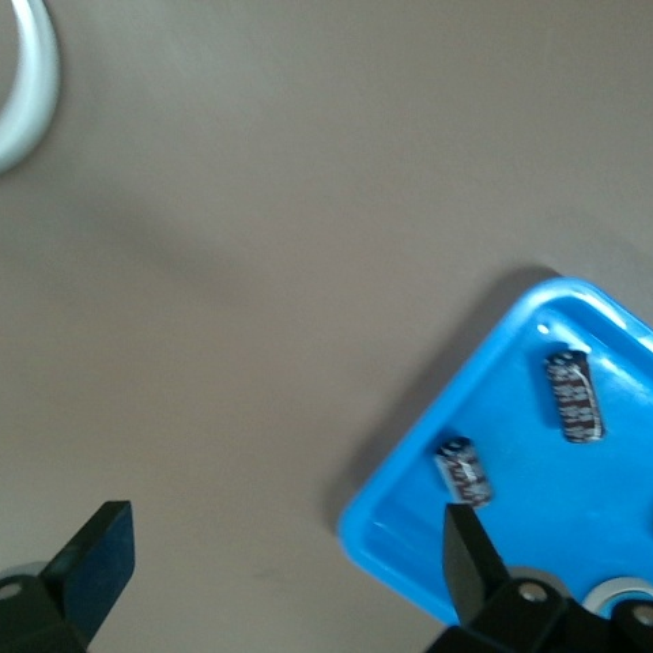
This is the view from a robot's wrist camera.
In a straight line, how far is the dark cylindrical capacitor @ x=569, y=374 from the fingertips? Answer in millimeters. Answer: 265
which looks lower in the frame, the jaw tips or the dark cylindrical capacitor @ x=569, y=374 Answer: the jaw tips
